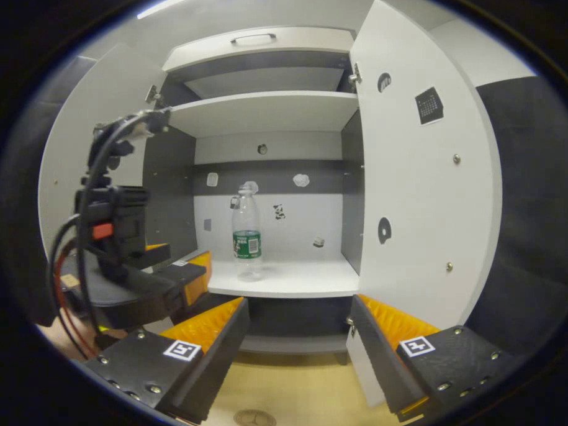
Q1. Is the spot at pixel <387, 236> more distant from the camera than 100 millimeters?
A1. Yes

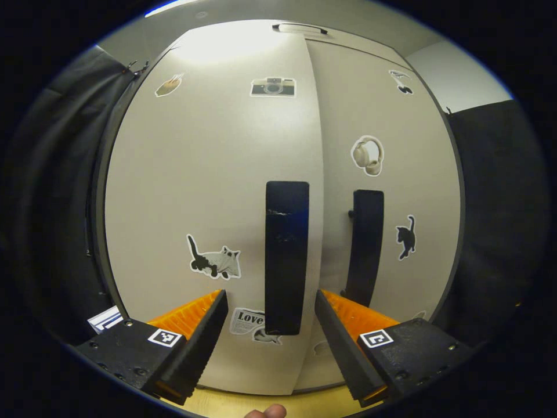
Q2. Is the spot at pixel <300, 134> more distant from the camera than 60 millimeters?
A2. Yes

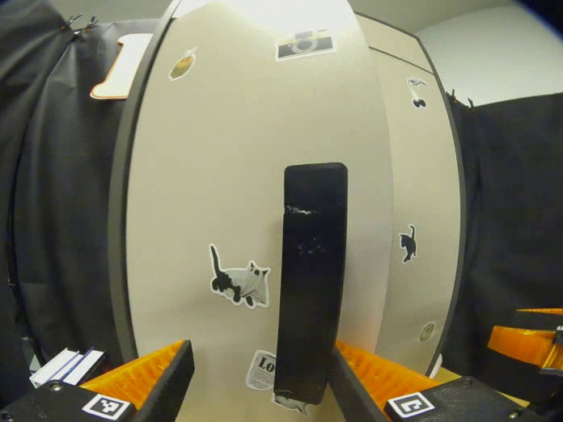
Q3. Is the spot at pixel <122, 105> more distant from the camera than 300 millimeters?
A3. Yes

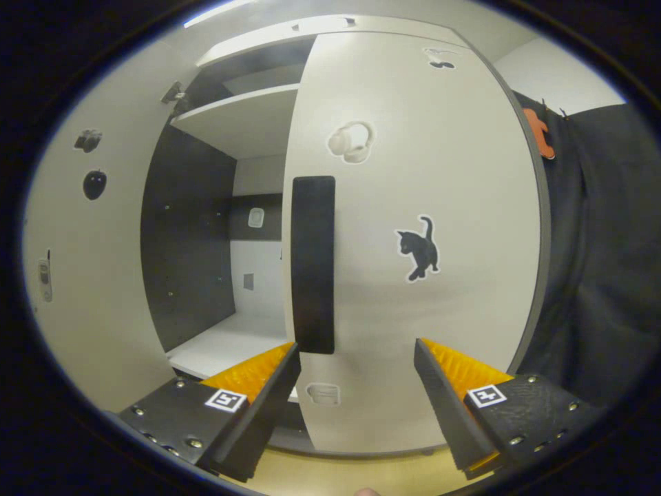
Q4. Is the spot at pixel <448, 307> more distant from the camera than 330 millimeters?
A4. No

